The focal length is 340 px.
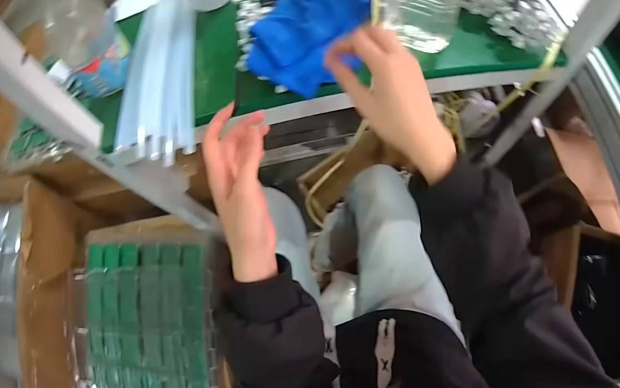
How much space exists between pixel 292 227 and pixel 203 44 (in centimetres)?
33.0

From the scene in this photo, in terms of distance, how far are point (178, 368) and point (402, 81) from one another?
834mm

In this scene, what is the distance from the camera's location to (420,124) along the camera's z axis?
0.278 meters

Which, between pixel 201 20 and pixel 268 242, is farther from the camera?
pixel 201 20

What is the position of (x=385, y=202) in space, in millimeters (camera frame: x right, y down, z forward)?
(129, 14, 573)

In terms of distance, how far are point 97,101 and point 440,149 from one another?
506mm

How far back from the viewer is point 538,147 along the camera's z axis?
1080 millimetres

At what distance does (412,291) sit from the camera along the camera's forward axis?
50.5cm

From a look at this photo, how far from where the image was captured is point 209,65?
450 millimetres

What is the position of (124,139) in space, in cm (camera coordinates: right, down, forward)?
(-25.5, -7.2, 41.4)

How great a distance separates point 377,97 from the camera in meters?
0.274

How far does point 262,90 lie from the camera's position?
1.395 feet

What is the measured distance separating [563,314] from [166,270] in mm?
874

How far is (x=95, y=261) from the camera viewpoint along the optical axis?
88.5 cm

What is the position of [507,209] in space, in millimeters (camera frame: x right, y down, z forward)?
(179, 14, 275)

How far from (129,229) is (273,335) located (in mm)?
784

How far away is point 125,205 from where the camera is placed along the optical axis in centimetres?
127.1

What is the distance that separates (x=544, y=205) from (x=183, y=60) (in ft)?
3.416

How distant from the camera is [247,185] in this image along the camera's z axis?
0.919 ft

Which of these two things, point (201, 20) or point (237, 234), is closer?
point (237, 234)
